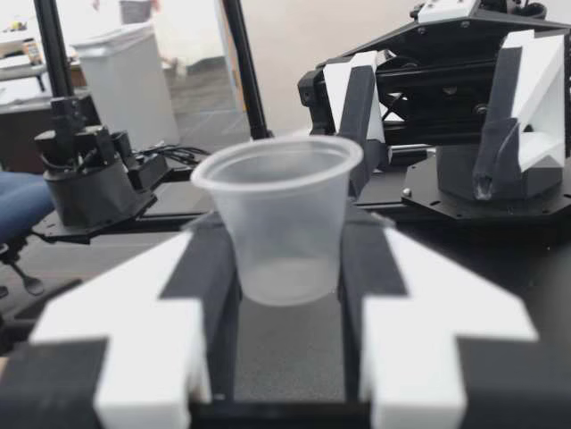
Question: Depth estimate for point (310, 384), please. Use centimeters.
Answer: About 42.2 cm

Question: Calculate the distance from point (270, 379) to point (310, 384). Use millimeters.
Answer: About 32 mm

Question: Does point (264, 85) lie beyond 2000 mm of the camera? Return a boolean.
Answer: False

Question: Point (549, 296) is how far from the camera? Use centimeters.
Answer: About 46.0 cm

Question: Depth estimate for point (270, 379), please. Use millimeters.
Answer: About 435 mm

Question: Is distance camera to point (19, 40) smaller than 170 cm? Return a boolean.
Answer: False

